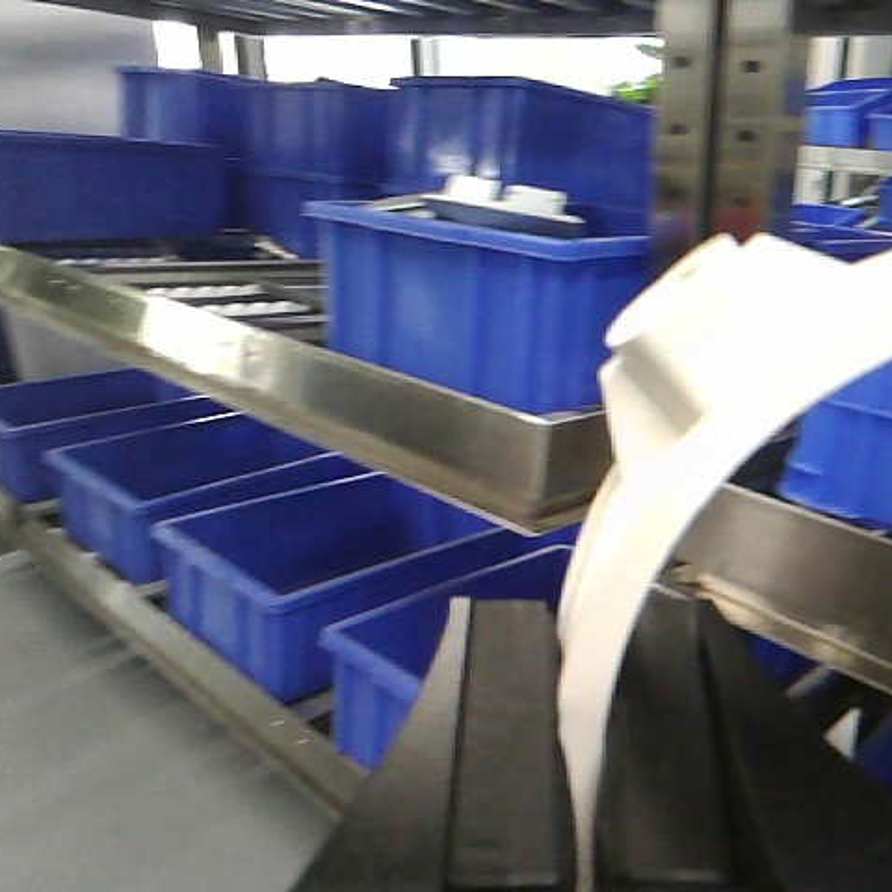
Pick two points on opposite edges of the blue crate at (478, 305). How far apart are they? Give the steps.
True size ~ 14.8 cm
Opposite edges: (477, 395), (479, 228)
Apparent size = sqrt((479 - 477)**2 + (395 - 228)**2) = 167 px
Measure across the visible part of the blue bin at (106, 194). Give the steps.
True size ~ 15.7 cm
Opposite edges: (106, 138), (106, 238)
Apparent size = 238 - 138 = 100 px
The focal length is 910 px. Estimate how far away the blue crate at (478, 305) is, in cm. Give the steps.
Distance = focal length * true size / apparent size = 910 * 14.8 / 167 = 80.6 cm
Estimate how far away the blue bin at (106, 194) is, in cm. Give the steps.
Distance = focal length * true size / apparent size = 910 * 15.7 / 100 = 142.9 cm
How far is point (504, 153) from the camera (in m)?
1.21
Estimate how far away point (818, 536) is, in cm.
65.6
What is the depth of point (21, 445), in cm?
194.3
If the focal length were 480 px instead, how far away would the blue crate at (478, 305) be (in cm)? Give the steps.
Distance = focal length * true size / apparent size = 480 * 14.8 / 167 = 42.5 cm
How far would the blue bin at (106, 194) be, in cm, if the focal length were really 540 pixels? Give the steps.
Distance = focal length * true size / apparent size = 540 * 15.7 / 100 = 84.8 cm
